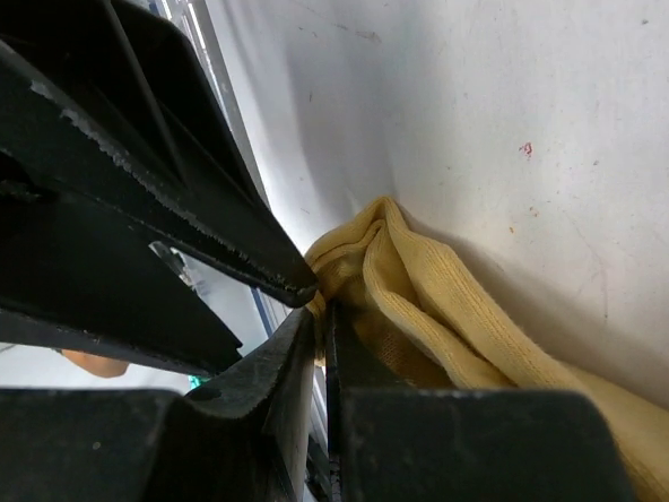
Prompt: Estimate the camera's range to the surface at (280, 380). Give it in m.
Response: Roughly 0.089 m.

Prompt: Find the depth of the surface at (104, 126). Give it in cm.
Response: Roughly 8.7 cm.

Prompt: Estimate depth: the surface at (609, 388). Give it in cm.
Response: Roughly 7.4 cm.

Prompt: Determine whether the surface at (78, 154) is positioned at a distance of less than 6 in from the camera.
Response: Yes.

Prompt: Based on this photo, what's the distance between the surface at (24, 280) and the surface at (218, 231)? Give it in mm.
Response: Roughly 45 mm.

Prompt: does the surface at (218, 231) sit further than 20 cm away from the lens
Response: No.

